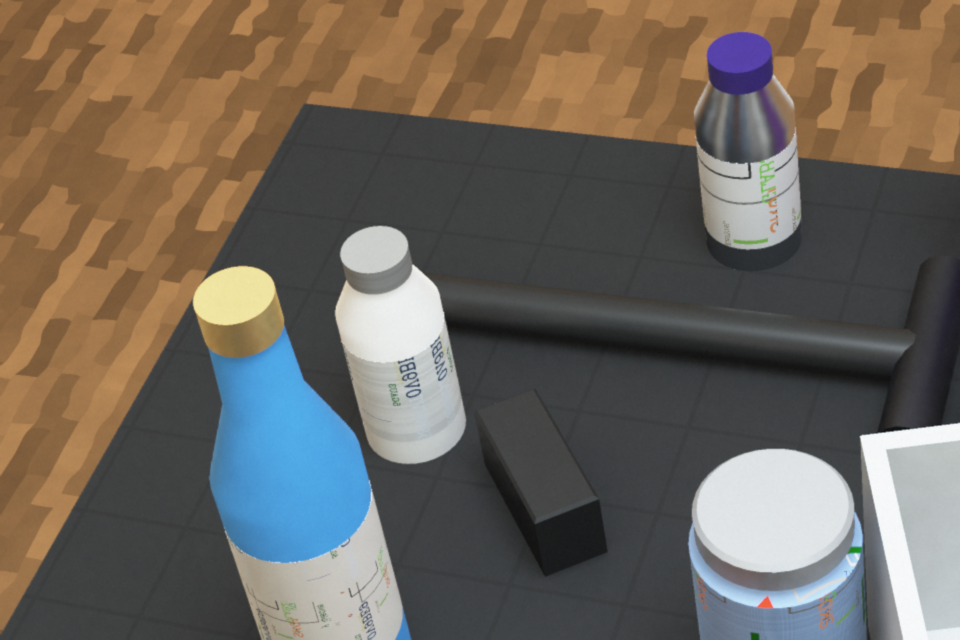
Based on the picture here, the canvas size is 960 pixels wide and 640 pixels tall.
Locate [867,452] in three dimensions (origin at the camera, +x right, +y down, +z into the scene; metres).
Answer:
(0.148, 0.051, 0.895)

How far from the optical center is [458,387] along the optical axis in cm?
108.4

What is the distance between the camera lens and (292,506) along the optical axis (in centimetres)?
88.4

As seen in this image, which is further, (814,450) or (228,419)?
(814,450)

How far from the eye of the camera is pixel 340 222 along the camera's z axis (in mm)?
1214

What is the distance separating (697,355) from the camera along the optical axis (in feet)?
3.603

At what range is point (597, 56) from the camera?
2596 mm

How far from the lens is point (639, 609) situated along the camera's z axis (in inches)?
39.69

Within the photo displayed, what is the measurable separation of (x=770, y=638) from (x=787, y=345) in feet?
0.734

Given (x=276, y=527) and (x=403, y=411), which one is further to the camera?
(x=403, y=411)

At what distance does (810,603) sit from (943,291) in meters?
0.257

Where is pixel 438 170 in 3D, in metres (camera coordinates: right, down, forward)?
(-0.022, -0.079, 1.233)

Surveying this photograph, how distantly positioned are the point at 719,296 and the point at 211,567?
0.916ft

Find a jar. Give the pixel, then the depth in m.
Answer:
(777, 551), 0.865 m

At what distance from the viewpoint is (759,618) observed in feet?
2.879

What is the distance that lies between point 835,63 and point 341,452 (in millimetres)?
1726

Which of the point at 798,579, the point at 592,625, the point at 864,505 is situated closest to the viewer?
the point at 798,579

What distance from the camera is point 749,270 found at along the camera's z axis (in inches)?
45.09

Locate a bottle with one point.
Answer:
(291,480)
